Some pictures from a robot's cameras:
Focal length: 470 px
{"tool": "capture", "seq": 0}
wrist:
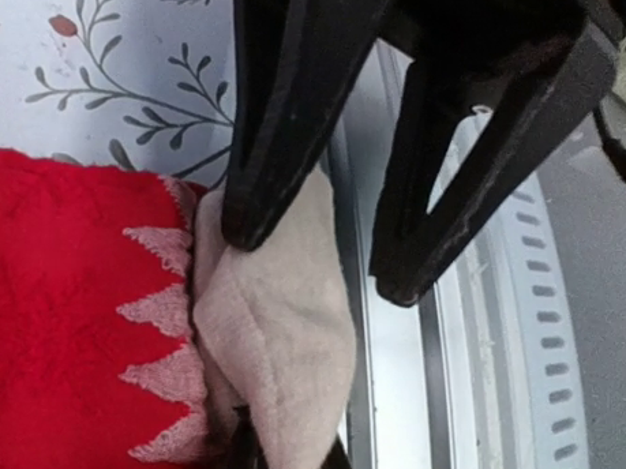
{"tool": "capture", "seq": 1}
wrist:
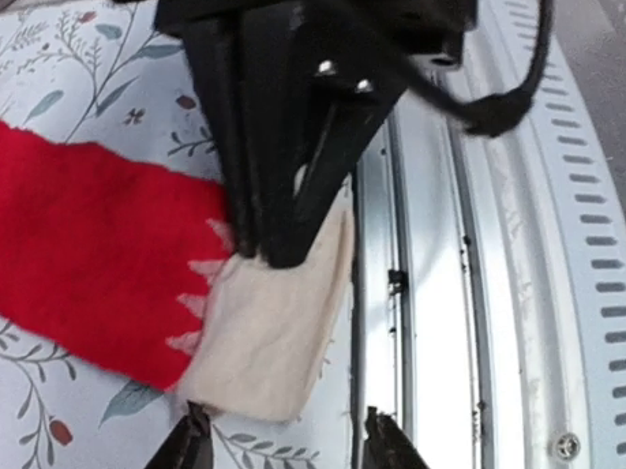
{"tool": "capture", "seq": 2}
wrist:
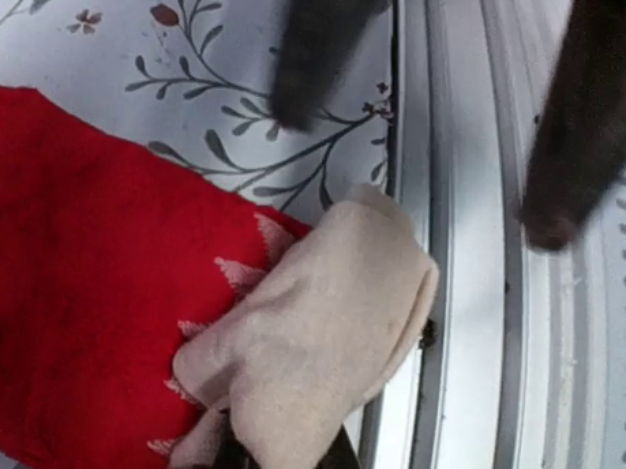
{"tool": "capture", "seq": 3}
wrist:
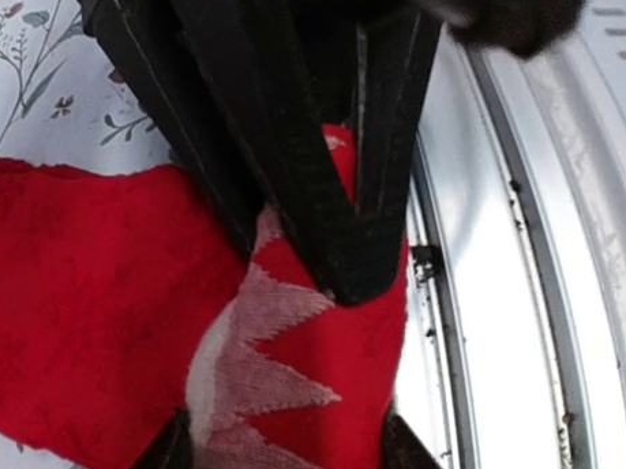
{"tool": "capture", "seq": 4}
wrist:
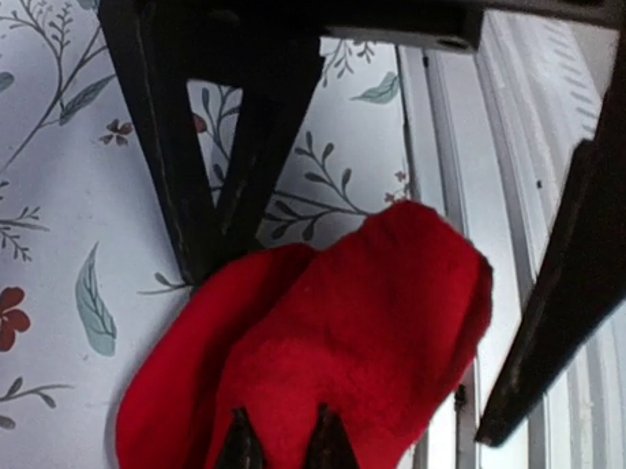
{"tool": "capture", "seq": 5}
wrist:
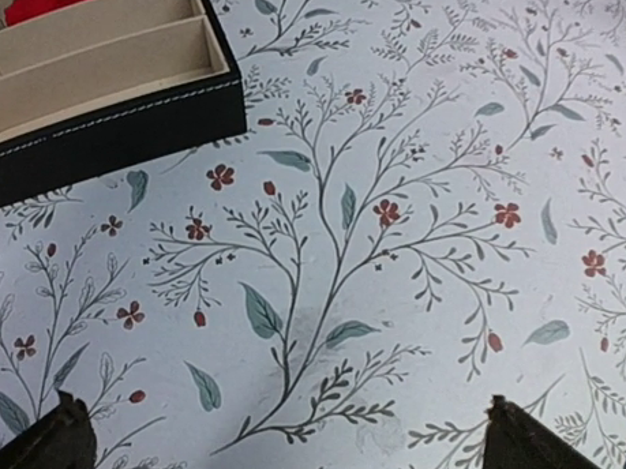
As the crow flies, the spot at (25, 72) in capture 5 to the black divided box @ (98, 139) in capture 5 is 3.0 inches.
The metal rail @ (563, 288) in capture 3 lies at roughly 4.3 inches from the camera.
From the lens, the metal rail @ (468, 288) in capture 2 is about 5.2 inches away.
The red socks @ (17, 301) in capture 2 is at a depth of 3.4 inches.
